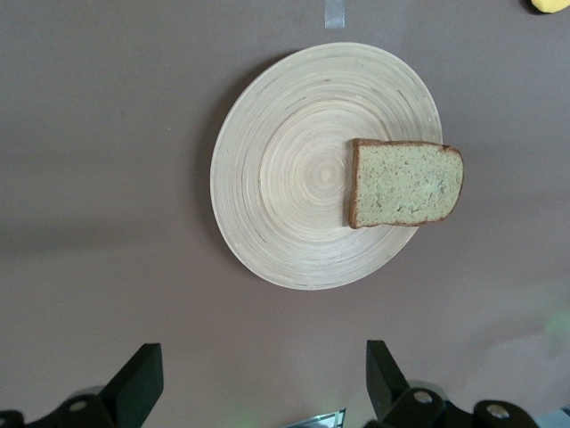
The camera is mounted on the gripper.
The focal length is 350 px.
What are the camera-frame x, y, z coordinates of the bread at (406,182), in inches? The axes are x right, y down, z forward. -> (6.0, -1.8, 17.3)
